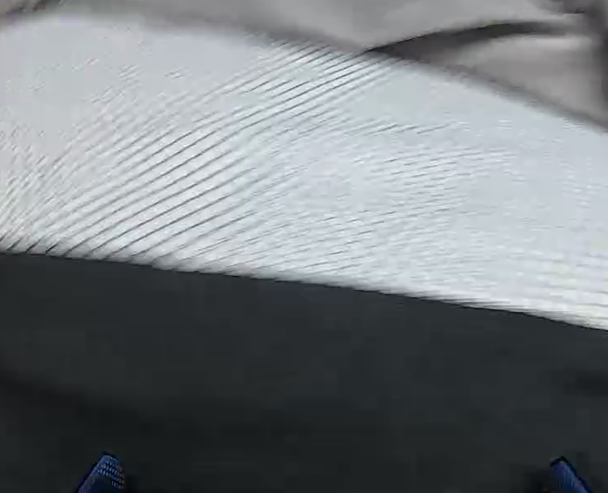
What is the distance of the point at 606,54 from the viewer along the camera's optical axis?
34.8 centimetres

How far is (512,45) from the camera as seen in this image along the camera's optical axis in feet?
1.288

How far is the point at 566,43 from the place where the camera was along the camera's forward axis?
0.374 m

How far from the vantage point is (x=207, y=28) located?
45.0 centimetres

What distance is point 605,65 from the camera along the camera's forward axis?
1.155 feet

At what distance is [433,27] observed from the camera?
399mm

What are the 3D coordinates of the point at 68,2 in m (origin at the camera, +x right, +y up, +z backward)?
(-0.270, 0.289, -0.494)

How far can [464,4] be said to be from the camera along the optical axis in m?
0.397

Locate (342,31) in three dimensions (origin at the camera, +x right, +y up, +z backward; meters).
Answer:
(0.032, 0.190, -0.418)

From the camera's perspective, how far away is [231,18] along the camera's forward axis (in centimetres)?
44.4

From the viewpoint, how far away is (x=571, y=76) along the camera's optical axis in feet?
1.244
